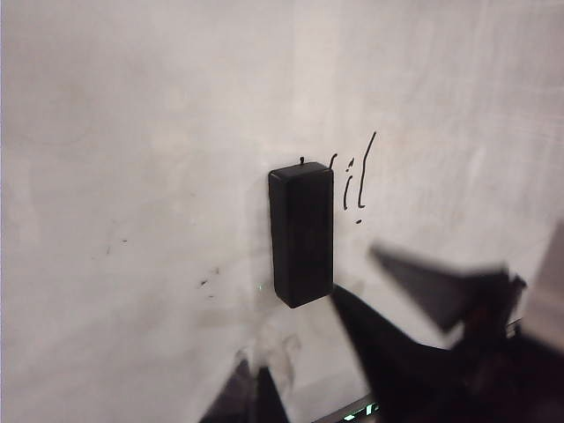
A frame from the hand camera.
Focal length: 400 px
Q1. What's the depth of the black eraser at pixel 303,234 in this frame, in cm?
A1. approximately 33.3cm

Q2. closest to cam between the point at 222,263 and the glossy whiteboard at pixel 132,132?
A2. the glossy whiteboard at pixel 132,132

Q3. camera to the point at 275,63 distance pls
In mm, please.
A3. approximately 302mm

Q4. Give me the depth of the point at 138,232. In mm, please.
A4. approximately 291mm

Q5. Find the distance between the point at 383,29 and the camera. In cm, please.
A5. approximately 34.3cm

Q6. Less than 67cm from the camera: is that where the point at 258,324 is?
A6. yes

